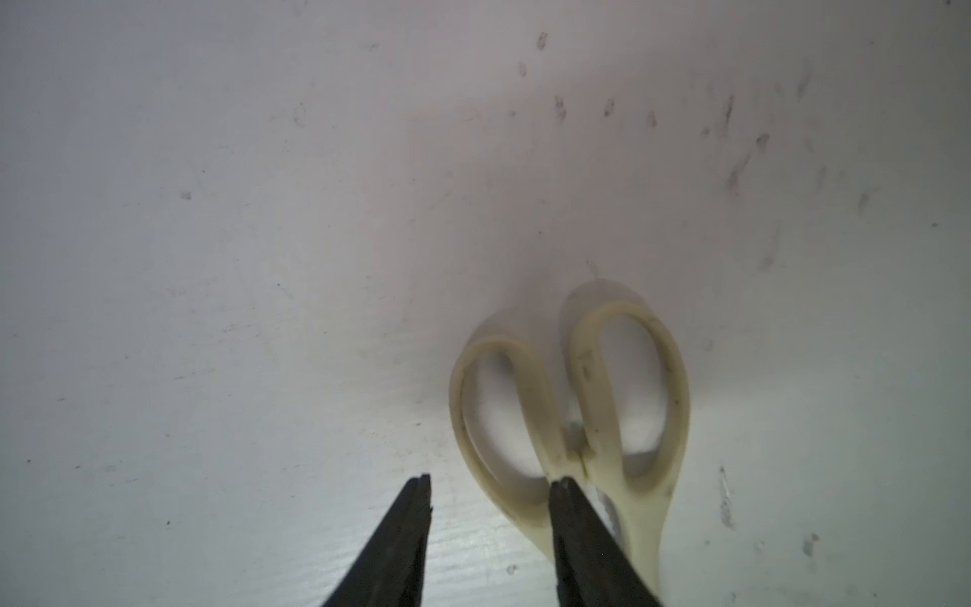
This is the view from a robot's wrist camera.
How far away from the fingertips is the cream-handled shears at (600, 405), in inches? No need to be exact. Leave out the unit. 2
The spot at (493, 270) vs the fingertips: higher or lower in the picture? higher
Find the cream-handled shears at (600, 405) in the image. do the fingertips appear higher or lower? lower
